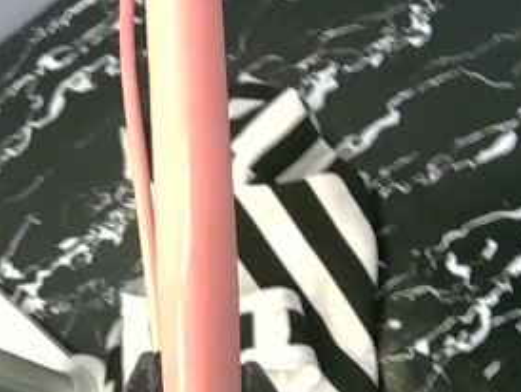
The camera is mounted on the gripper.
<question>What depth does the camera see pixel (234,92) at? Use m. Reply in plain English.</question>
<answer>From the lens, pixel (234,92) is about 0.493 metres away.</answer>
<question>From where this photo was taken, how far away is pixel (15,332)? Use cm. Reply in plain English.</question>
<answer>Looking through the camera, pixel (15,332) is about 50.4 centimetres away.</answer>
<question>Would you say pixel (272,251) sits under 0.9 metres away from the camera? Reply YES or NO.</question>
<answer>YES</answer>
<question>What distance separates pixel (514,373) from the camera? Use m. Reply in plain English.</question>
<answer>The depth of pixel (514,373) is 0.395 metres.</answer>
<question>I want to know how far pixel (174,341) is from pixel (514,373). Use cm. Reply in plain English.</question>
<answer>A string stretched from pixel (174,341) to pixel (514,373) would measure 33.9 centimetres.</answer>
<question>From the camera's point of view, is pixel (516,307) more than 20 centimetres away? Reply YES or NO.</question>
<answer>YES</answer>
